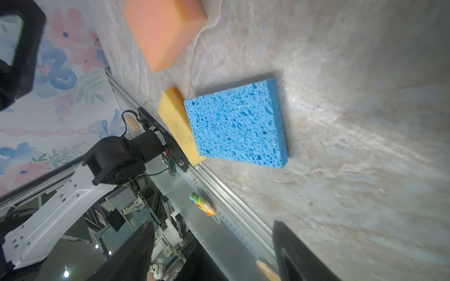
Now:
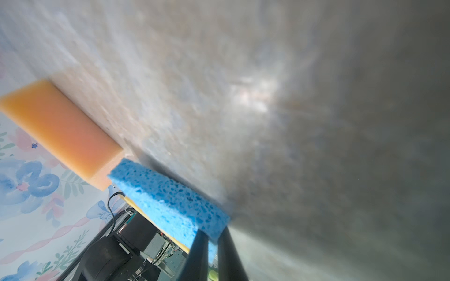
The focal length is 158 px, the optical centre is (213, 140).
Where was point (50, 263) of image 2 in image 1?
[46, 155]
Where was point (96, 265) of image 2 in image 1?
[109, 150]
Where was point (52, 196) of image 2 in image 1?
[66, 93]
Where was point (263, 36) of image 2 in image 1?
out of view
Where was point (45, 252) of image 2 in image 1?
[45, 143]
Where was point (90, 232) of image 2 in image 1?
[87, 145]
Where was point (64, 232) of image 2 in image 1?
[65, 132]
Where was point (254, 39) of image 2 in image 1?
out of view
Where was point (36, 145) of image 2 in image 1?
[67, 35]
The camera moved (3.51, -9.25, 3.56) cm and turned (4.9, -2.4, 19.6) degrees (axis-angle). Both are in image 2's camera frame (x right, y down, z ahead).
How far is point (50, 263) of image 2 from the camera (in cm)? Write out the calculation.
Match in image 1: (46, 155)
Lens distortion: small, but non-square pixels can throw off triangulation
Depth by eye ≈ 49.1 cm
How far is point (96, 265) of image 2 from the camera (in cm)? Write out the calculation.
Match in image 1: (109, 150)
Lens distortion: small, but non-square pixels can throw off triangulation
Depth by eye ≈ 26.9 cm
